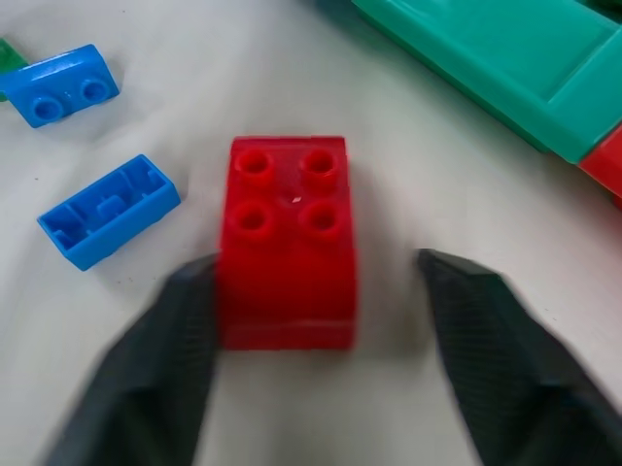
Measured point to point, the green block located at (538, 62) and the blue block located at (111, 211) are twelve centimetres apart.
